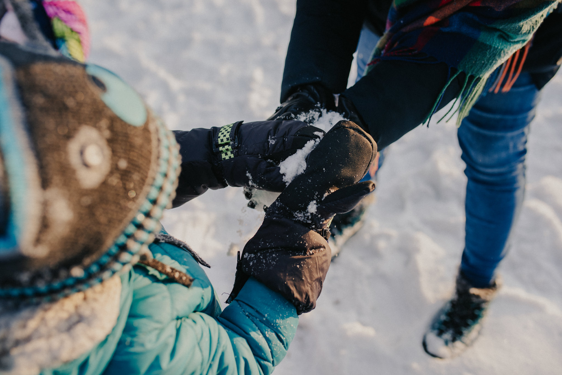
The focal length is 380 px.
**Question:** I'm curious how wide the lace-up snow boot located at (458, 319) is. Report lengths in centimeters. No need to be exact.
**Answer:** 9 cm

